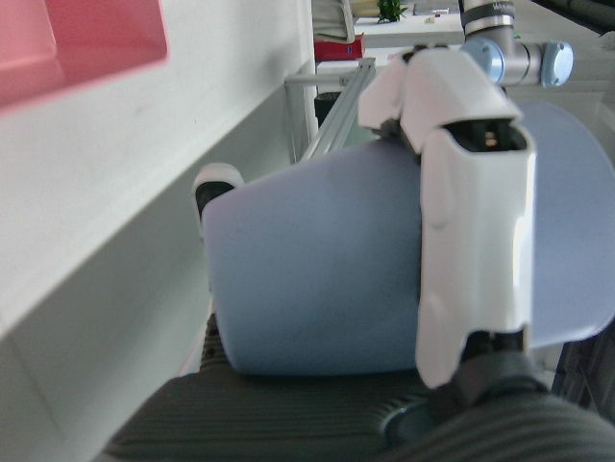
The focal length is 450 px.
<question>What depth would a depth sensor at the camera report for the cup located at (317, 288) (millimetres)?</question>
<answer>98 millimeters</answer>
<question>Measure the straight-line distance from pixel (110, 247) to the cup located at (317, 288). In millimetres, please.</question>
<answer>416 millimeters</answer>
<question>checking depth order, pixel (110, 247) or pixel (86, 49) nearer the camera?</question>
<answer>Pixel (86, 49)</answer>
<question>depth of pixel (586, 243)
In millimetres, please.</question>
<answer>97 millimeters</answer>
<question>Camera-wise, pixel (258, 329) or pixel (590, 417), which is closer?</question>
<answer>Pixel (590, 417)</answer>
<question>What's the camera's distance to pixel (272, 97) (millimetres)?</question>
<answer>957 millimeters</answer>
<question>Looking at this photo, what's the depth of pixel (194, 119) (millimetres)?</question>
<answer>623 millimeters</answer>
<question>Work out how far pixel (590, 417) is from pixel (586, 243). In millimetres, please.</question>
<answer>47 millimeters</answer>
